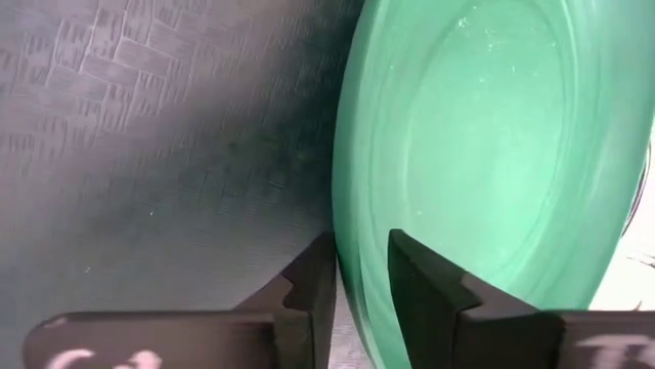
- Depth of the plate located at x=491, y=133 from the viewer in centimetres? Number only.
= 15.3
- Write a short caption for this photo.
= Gripper at a green dish's rim
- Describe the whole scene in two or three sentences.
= A smooth green dish, shaped like a plate or shallow bowl, fills much of the right side of the view, with its rim between the two dark jaws of a gripper at the bottom. The surface to the left is dark grey with a woven-looking embossed pattern, and the dish casts a shadow on it. A bright, whitish area is visible at the far right edge.
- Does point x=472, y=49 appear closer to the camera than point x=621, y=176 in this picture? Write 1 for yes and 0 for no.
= 1
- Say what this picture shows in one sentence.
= A gripper's two dark jaws are positioned on either side of the rim of a green dish resting on a dark, textured surface.
